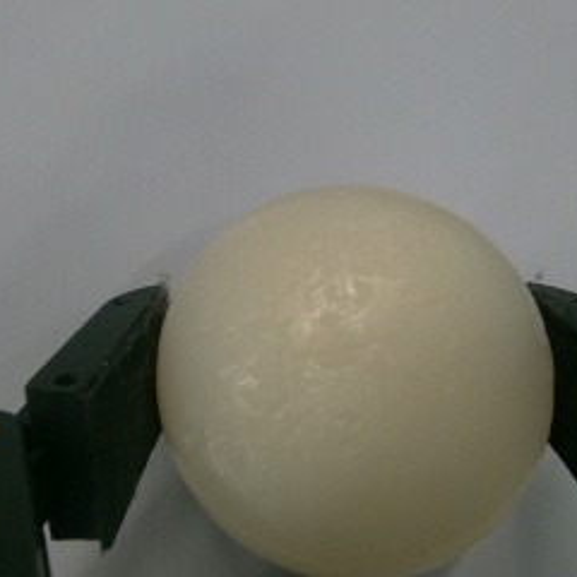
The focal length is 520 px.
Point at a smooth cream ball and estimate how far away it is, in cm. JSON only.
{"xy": [357, 376], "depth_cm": 7.1}
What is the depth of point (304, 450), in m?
0.069
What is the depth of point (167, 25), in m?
0.155
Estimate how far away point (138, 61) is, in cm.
15.0
